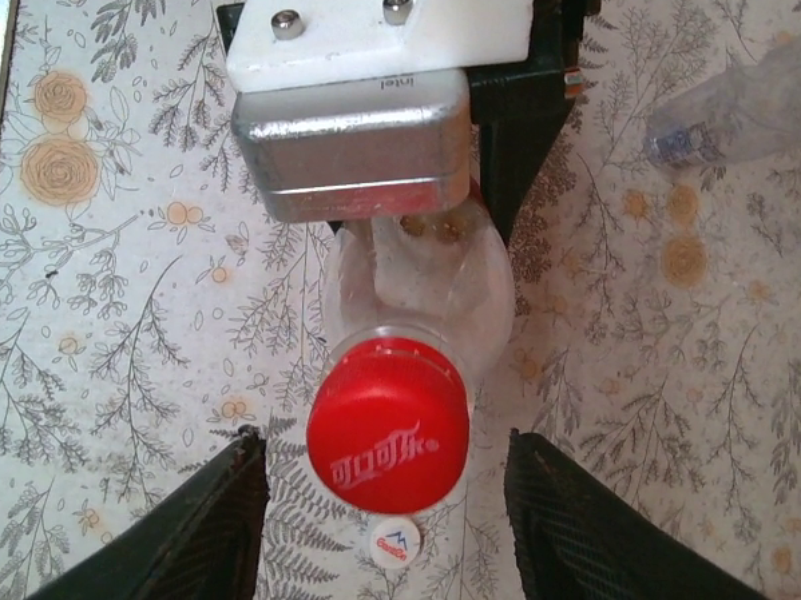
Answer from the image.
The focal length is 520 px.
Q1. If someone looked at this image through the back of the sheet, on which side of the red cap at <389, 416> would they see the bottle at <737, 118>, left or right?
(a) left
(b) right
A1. a

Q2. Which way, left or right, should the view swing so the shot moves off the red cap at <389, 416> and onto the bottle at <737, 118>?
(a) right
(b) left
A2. a

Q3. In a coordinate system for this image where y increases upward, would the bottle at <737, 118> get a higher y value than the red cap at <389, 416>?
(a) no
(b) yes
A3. b

